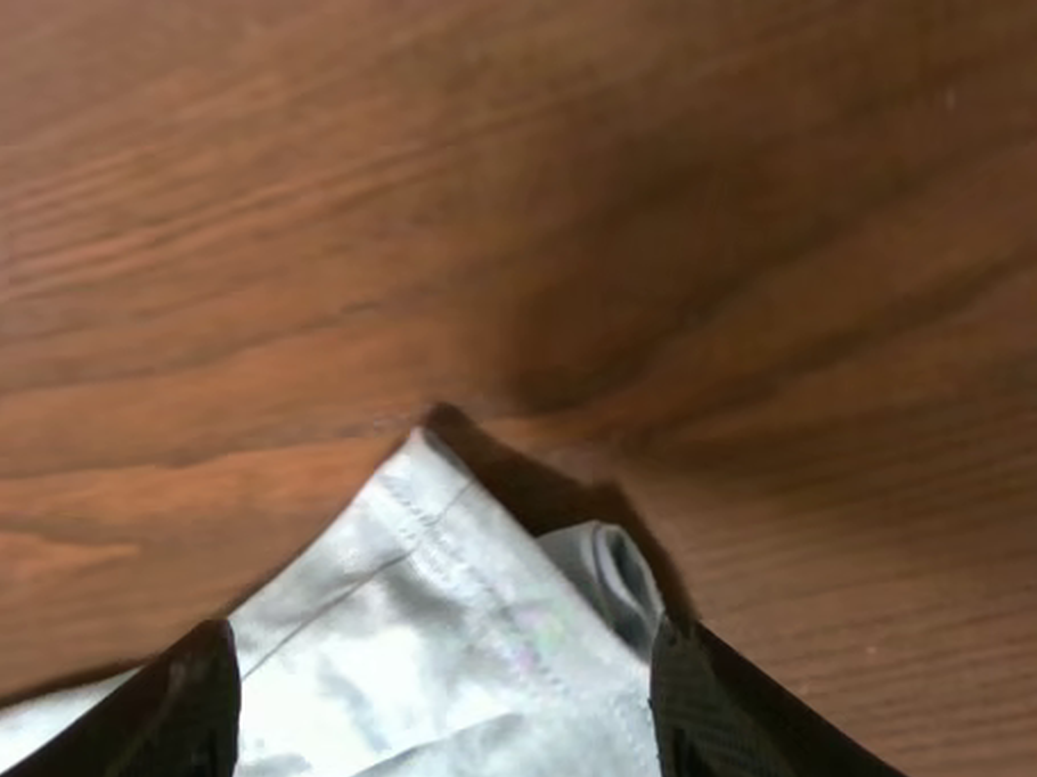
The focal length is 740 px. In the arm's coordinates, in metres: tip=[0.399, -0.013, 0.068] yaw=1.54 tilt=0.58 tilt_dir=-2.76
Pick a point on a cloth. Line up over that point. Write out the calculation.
Cloth: pixel (443, 641)
Going straight down, the gripper lands at: (518, 601)
Offset right in the image ≈ -0.017 m
Offset up in the image ≈ -0.011 m
Image right, in the arm's axes = (cos(yaw), sin(yaw)) = (cos(1.54), sin(1.54)) = (0.031, 1.000)
Image up, in the arm's axes = (-sin(yaw), cos(yaw)) = (-1.000, 0.031)
Move = offset right * image right + offset up * image up = -0.017 * (0.031, 1.000) + (-0.011) * (-1.000, 0.031) = (0.010, -0.017) m
Target = tip + move = (0.399, -0.013) + (0.010, -0.017) = (0.409, -0.030) m
Distance to move = sqrt(0.010^2 + (-0.017)^2) = 0.01972 m
Lined up before the move (within 0.02 m)? 0.01972 < 0.02, so yes
